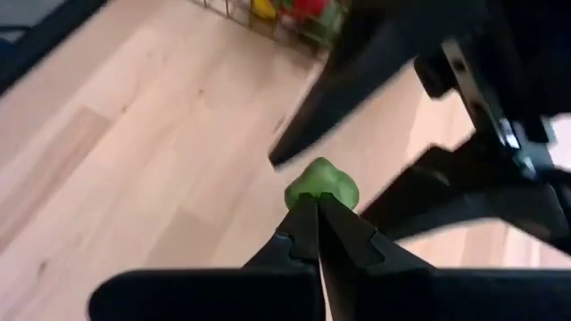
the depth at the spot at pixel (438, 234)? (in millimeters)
Approximately 317 millimeters.
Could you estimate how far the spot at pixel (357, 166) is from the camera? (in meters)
About 0.324 meters.
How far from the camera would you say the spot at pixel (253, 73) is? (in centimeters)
I'd estimate 33.5 centimeters.
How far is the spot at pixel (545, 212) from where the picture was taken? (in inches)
I'd estimate 4.5 inches.
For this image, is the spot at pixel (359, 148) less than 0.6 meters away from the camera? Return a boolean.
True
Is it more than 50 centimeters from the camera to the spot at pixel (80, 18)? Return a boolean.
False
